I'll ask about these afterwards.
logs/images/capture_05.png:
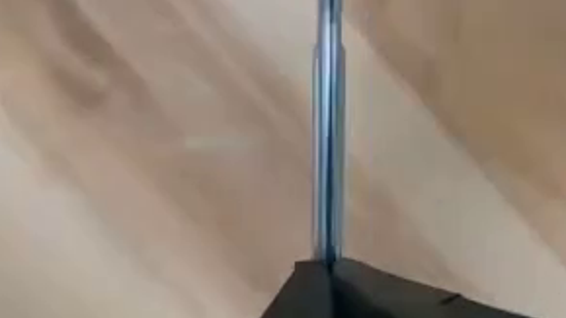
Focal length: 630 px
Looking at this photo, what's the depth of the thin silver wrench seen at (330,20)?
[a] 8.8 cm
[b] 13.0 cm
b
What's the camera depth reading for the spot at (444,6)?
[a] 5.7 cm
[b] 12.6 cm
b
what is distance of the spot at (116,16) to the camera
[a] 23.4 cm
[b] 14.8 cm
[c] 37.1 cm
b
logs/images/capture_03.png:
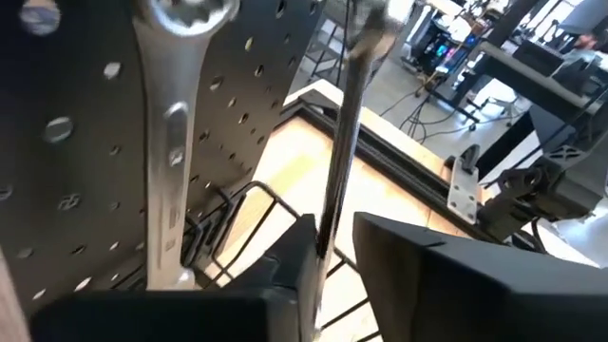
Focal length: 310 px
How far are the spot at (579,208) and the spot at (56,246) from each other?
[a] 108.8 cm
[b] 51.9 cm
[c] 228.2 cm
b
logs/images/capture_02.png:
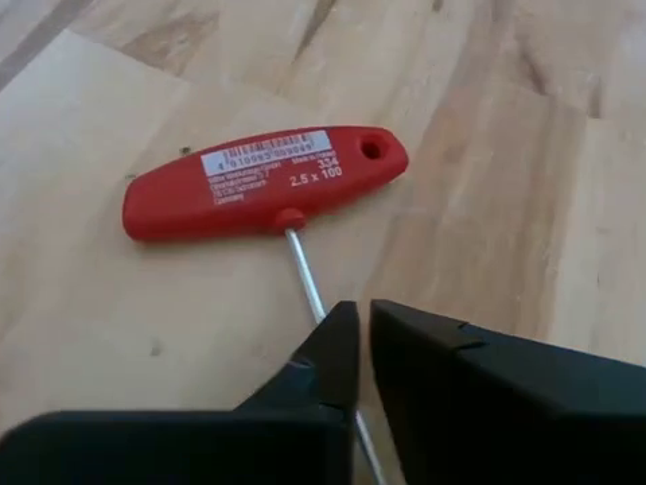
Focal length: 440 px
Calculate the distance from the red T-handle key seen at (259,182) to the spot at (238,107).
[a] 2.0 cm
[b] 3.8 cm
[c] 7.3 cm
b
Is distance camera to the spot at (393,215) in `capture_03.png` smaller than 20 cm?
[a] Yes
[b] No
b
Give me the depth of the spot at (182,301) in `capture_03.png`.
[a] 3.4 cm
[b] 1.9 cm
a
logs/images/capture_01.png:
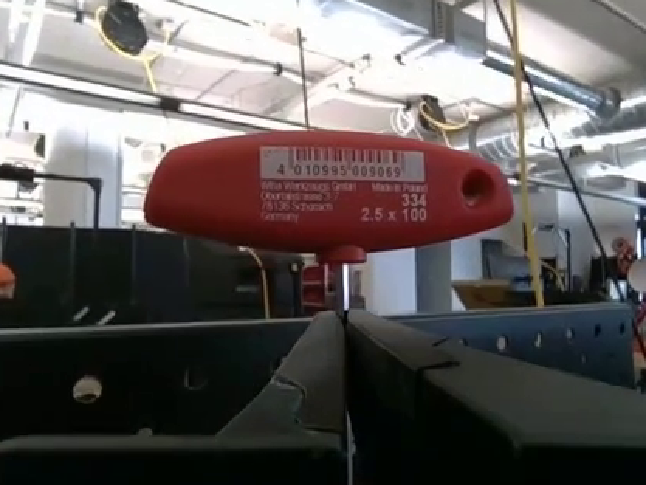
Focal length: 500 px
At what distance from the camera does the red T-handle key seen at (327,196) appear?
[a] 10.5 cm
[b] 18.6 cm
a
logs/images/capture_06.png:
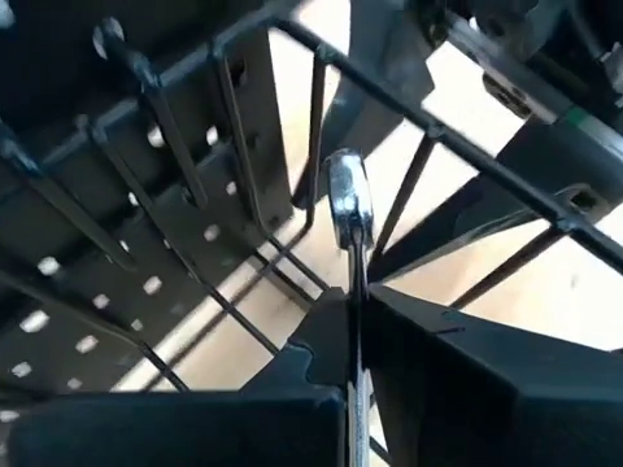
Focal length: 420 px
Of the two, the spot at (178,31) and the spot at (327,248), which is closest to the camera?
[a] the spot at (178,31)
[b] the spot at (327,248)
a
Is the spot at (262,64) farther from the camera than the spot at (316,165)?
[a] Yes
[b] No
b
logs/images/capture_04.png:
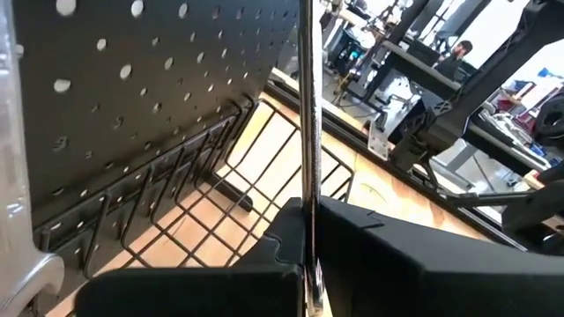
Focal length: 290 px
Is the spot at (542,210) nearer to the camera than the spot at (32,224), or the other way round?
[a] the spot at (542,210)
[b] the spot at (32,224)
b
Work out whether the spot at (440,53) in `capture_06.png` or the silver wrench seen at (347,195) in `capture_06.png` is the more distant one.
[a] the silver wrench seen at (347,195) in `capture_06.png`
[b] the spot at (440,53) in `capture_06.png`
b
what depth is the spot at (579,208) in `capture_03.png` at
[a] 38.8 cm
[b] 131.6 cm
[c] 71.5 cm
a
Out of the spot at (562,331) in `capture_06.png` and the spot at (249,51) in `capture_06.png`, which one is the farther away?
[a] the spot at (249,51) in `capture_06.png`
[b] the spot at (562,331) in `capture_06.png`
b
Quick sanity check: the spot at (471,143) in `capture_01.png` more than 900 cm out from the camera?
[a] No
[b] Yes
a
